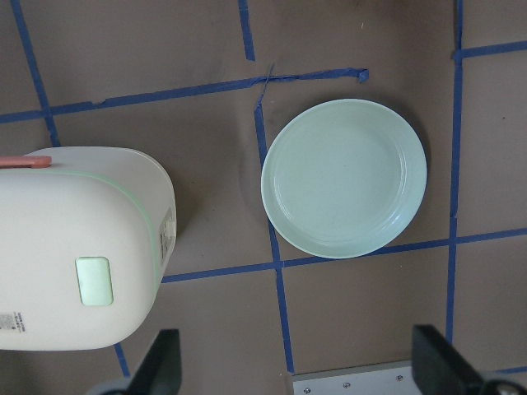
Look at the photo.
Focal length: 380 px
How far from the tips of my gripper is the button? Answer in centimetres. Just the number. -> 21
